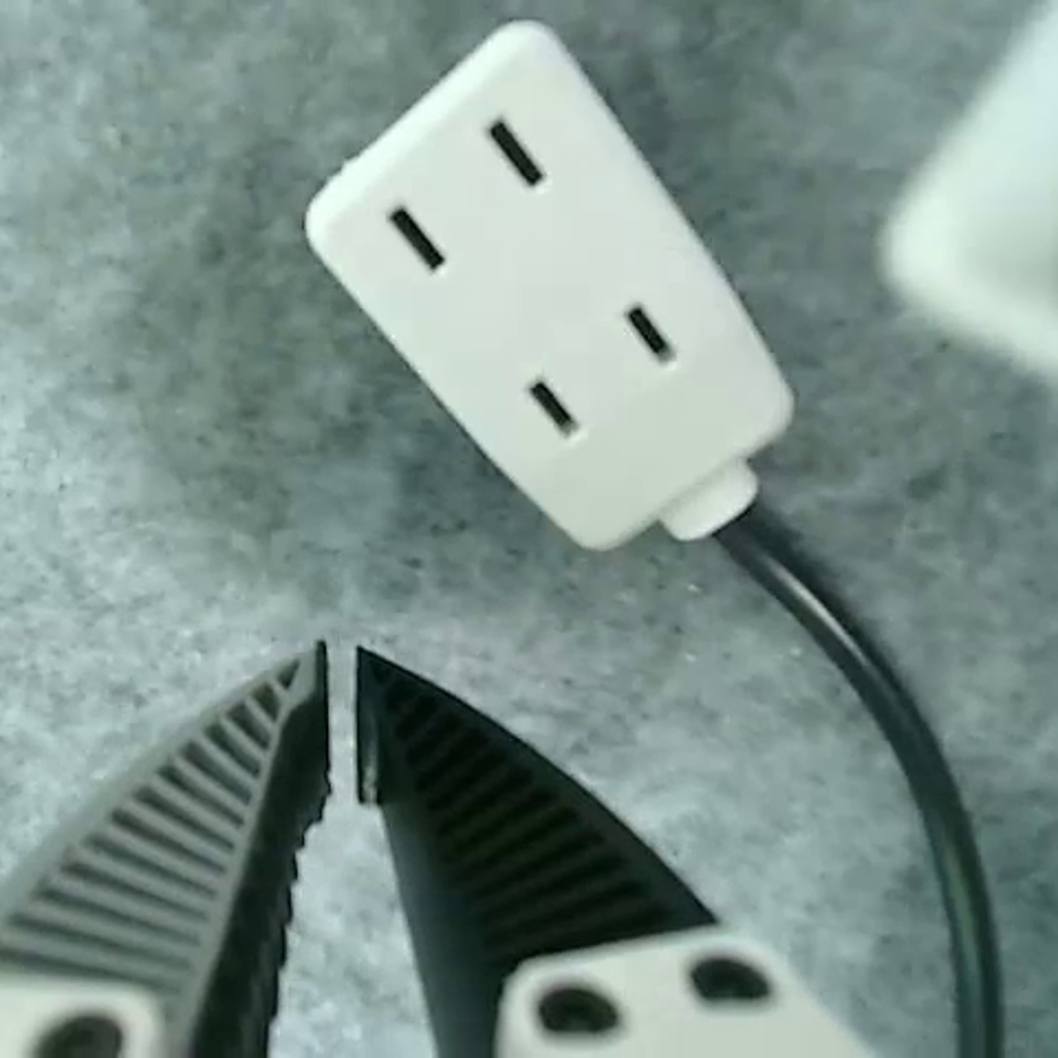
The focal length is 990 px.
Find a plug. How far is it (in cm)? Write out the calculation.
Location: (503, 232)
Edge pixels: (408, 112), (742, 510)
Apparent span = √((742 - 408)² + (510 - 112)²) = 520 px
True span ≈ 5.7 cm
Distance = focal length × true span / apparent span = 990 × 5.7 / 520 = 10.9 cm
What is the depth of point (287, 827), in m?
0.098
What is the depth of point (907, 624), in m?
0.127
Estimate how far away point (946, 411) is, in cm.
11.9
